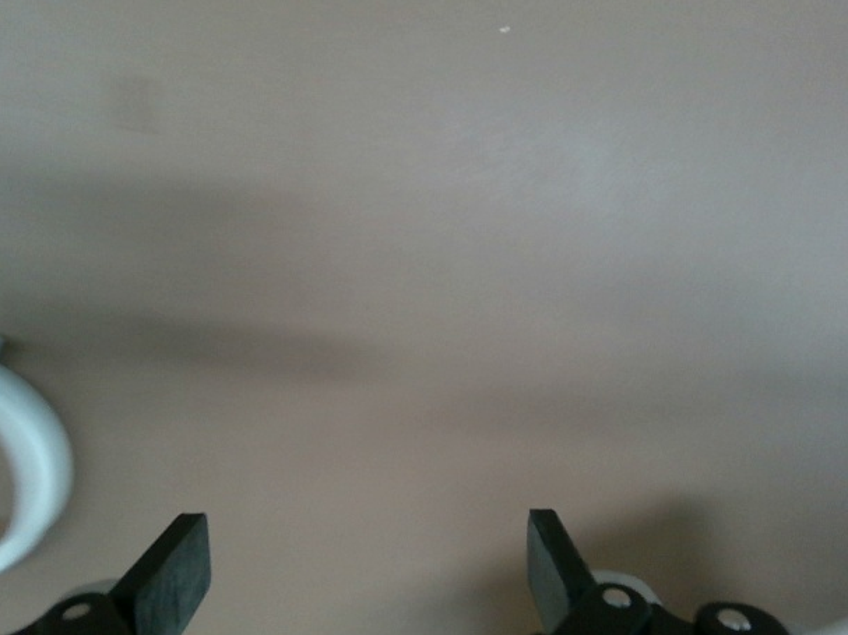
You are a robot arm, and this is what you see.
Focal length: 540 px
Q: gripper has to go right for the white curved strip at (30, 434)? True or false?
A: False
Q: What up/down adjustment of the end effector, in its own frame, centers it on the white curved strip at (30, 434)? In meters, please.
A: Down by 0.025 m
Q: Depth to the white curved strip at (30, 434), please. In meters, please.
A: 0.335 m
